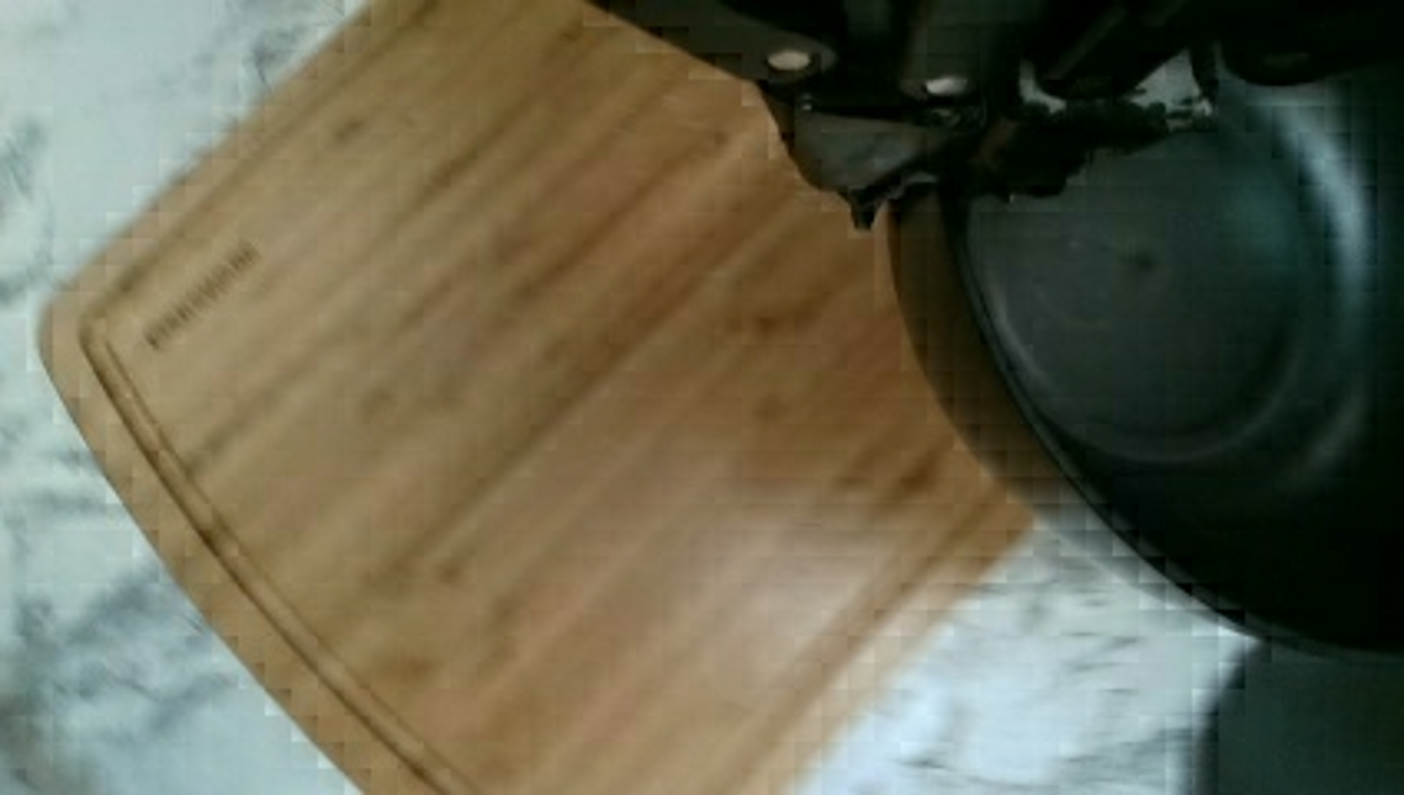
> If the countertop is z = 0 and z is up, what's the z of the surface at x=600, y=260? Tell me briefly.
Its height is 1.7 cm.
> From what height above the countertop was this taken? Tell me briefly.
It's 36.5 cm up.
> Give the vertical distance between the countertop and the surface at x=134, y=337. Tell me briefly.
Its height is 1.9 cm.
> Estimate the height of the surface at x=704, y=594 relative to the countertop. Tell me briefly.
It's 1.5 cm up.
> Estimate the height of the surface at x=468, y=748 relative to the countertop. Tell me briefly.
Its height is 1.8 cm.
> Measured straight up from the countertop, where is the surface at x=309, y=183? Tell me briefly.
Its height is 1.8 cm.
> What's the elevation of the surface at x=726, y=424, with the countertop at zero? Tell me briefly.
Its height is 1.5 cm.
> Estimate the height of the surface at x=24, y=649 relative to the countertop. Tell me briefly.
Its height is 0.0 cm.
